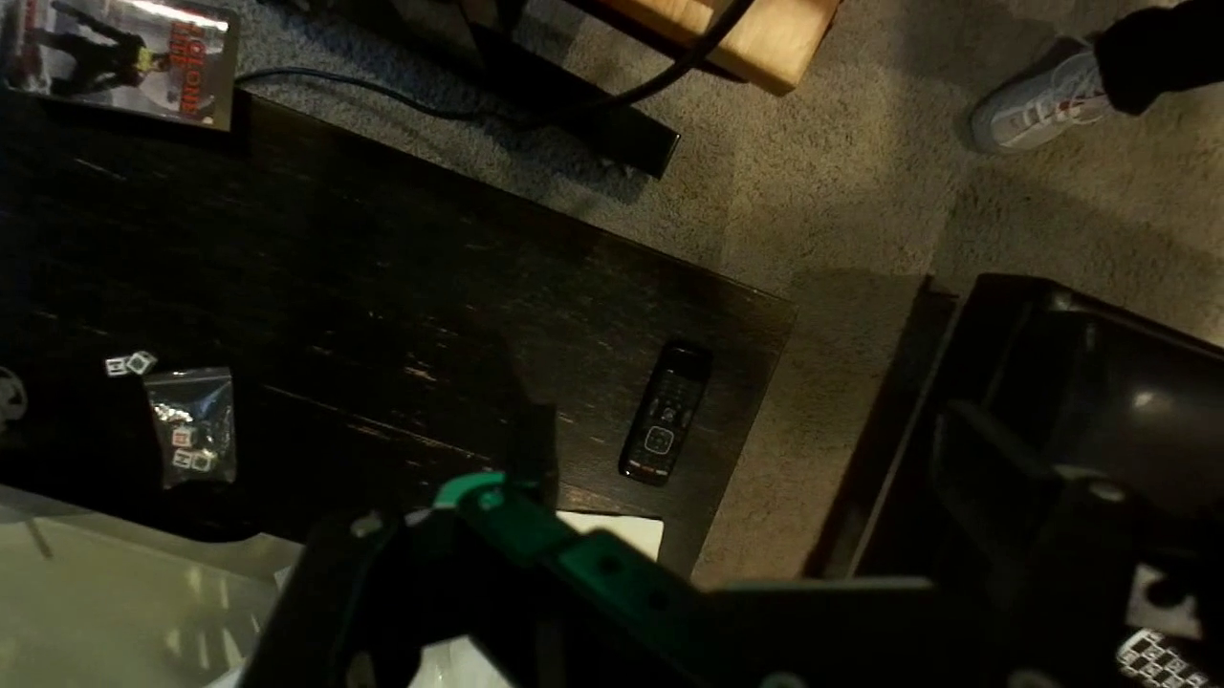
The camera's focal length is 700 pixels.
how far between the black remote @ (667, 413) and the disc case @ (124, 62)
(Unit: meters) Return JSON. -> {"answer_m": 0.604}
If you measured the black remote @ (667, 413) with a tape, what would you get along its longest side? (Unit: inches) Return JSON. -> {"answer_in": 6.3}
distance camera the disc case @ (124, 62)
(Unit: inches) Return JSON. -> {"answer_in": 24.7}
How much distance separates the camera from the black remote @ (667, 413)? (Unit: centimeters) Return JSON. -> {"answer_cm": 75.1}
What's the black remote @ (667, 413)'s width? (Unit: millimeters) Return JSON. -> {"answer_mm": 58}
